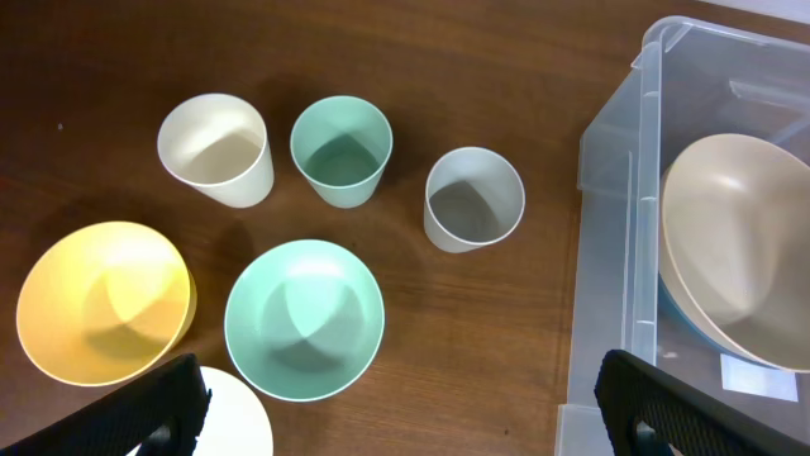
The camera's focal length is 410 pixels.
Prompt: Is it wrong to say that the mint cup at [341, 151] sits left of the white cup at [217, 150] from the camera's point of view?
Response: yes

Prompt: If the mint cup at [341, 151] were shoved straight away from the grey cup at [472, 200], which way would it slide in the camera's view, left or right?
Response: left

